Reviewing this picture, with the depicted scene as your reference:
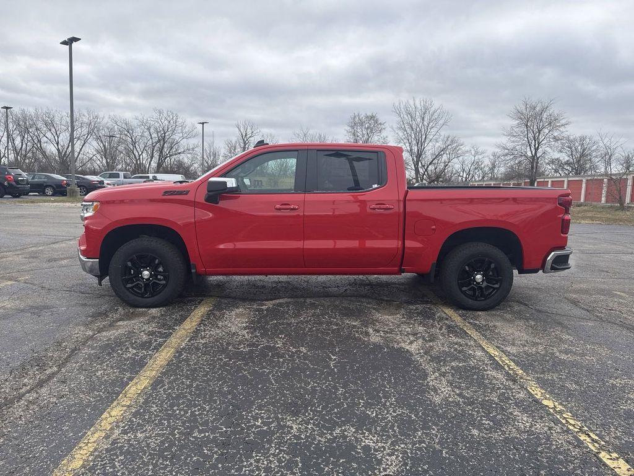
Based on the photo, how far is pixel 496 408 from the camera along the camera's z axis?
2584 mm

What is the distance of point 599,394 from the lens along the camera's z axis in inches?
110

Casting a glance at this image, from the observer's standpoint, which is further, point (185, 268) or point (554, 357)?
point (185, 268)

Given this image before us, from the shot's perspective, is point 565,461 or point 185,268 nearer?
point 565,461

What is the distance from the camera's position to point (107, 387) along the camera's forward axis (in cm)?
279

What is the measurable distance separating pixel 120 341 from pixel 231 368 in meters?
1.20

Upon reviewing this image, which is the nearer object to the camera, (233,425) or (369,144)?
(233,425)

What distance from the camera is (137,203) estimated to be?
4.23 metres

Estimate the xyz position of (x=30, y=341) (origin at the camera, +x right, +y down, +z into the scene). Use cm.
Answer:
(-254, 92, 352)

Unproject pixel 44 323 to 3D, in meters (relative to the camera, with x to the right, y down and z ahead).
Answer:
(-2.72, 0.85, 3.96)

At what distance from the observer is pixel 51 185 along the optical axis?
2731 centimetres

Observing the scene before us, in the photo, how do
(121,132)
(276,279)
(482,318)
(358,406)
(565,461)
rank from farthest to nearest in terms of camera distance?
(121,132)
(276,279)
(482,318)
(358,406)
(565,461)

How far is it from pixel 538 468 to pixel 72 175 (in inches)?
1065

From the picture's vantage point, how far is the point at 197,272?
4.42 m

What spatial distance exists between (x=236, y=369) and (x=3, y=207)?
63.4ft

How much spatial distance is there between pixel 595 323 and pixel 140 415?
4450 millimetres

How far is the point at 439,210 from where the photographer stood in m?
4.29

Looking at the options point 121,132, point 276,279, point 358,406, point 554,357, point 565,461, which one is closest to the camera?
point 565,461

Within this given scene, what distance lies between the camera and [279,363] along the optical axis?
3.17 m

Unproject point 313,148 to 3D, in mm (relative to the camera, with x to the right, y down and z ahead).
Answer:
(-38, -1003, 4441)

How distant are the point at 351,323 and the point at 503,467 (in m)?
2.12

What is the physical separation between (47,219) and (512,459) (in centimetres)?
1548

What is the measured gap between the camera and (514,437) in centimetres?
231
